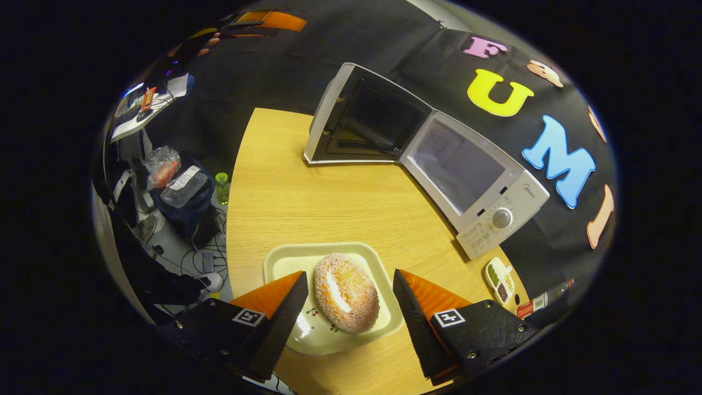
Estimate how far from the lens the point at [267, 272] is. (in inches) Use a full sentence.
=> From where the picture was taken, the point at [267, 272] is about 6.2 inches away.
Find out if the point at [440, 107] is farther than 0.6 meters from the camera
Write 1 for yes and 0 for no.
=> 1
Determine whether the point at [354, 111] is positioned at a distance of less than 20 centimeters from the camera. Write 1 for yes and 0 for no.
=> 0
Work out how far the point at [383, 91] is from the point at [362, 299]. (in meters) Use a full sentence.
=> The point at [383, 91] and the point at [362, 299] sit about 0.390 meters from each other.
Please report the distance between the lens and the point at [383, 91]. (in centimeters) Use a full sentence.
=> Relative to the camera, the point at [383, 91] sits at a depth of 28.7 centimeters.
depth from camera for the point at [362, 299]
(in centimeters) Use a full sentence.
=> The camera is separated from the point at [362, 299] by 14.3 centimeters.
